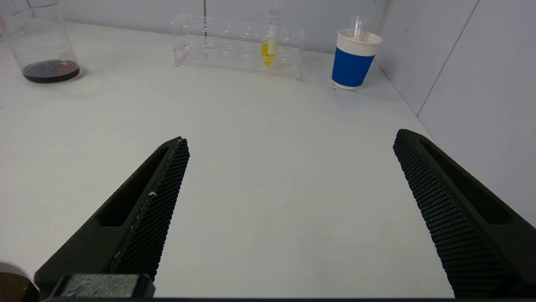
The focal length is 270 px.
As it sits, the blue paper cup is 9 centimeters tall.
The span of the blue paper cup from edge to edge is 6 centimeters.
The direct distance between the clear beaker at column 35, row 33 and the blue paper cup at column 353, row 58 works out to 47 centimeters.
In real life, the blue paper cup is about 9 centimeters long.
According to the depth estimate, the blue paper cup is 47 centimeters from the camera.
